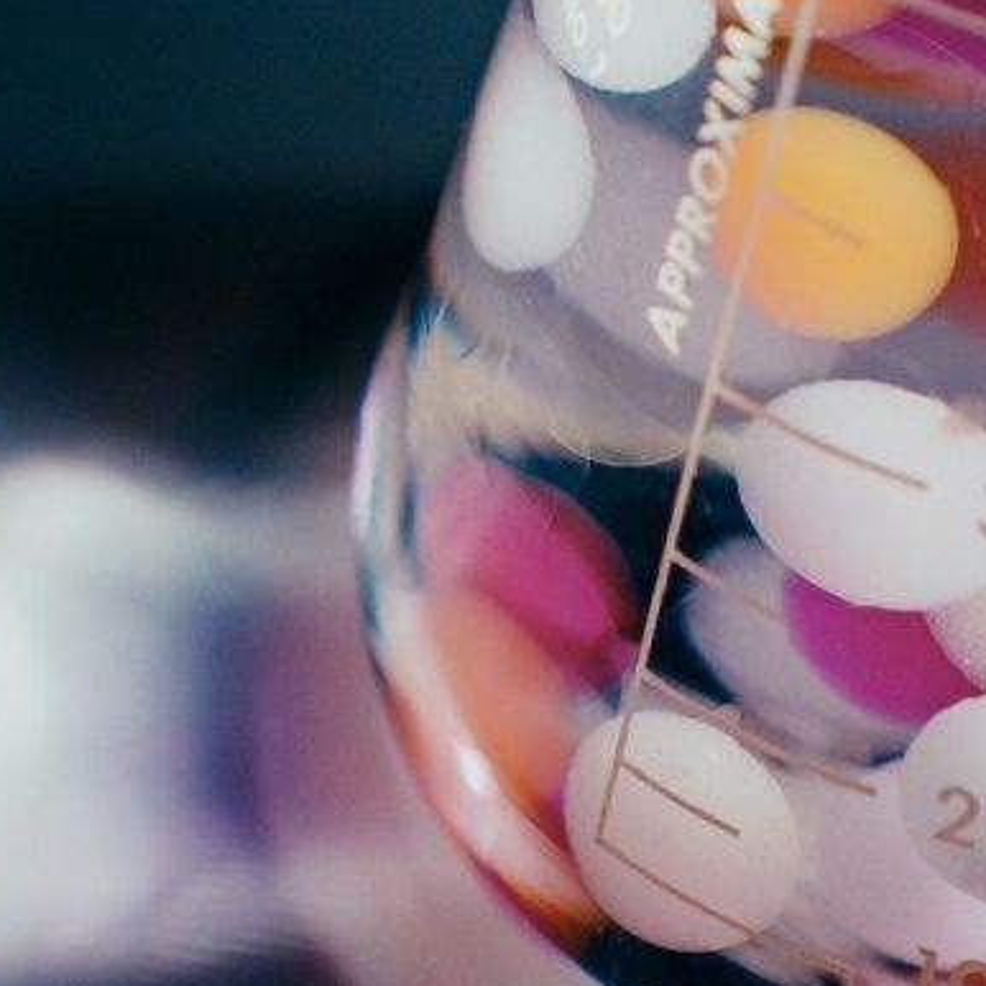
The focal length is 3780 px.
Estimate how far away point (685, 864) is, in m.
0.164
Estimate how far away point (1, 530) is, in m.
0.197
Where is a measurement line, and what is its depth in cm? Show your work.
Location: (726, 918)
Edges: (596, 846), (849, 979)
Size in the image = sqrt((849 - 596)^2 + (979 - 846)^2) = 286 px
Actual size ≈ 1.2 cm
Distance from the camera = focal length * actual size / size in the image = 3780 * 1.2 / 286 = 15.9 cm
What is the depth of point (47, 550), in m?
0.197
